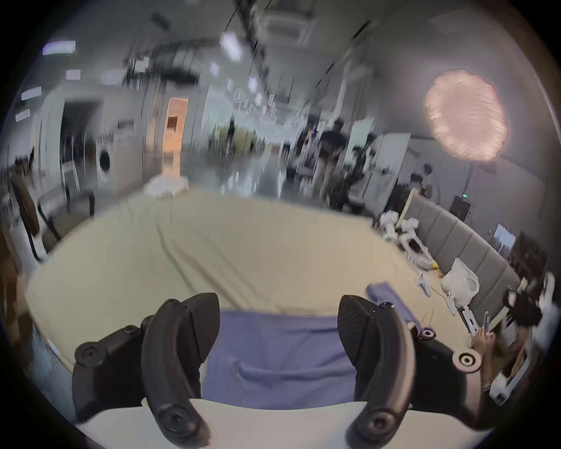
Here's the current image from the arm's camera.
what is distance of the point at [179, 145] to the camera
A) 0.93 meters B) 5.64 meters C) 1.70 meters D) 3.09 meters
B
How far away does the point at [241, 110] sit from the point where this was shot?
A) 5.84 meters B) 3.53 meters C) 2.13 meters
A
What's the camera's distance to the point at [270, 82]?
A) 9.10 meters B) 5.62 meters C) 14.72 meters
B
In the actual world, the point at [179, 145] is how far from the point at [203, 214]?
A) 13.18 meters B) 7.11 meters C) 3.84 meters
B
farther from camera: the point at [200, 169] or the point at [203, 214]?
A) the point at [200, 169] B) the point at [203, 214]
A
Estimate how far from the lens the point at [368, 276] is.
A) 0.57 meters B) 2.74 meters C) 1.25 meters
A
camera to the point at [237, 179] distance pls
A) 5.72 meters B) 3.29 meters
B
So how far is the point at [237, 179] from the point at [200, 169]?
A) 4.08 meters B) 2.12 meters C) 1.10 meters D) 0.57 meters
C
